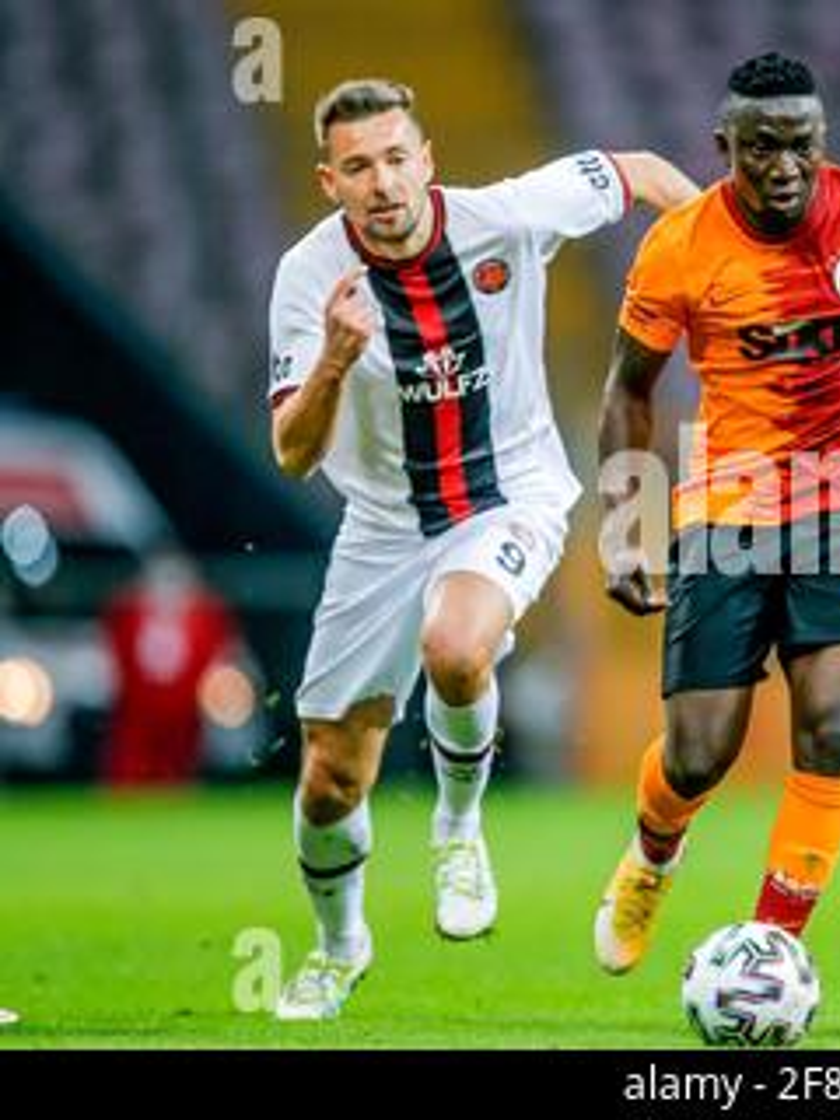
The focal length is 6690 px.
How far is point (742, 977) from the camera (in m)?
14.531
